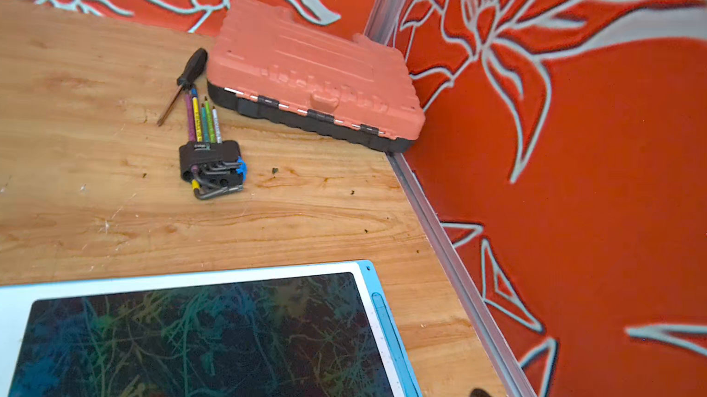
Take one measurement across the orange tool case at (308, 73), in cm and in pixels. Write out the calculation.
Physical size: about 25.3 cm
Edge pixels: (213, 47), (419, 105)
Size in pixels = sqrt((419 - 213)^2 + (105 - 47)^2) = 214 px
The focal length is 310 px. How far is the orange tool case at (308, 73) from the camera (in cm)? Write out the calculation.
Distance = focal length * physical size / size in pixels = 310 * 25.3 / 214 = 36.6 cm
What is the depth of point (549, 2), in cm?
30.6
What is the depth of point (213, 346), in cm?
21.5
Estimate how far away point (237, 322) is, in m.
0.23
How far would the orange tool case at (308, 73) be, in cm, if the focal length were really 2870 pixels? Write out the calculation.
Distance = focal length * physical size / size in pixels = 2870 * 25.3 / 214 = 339.3 cm
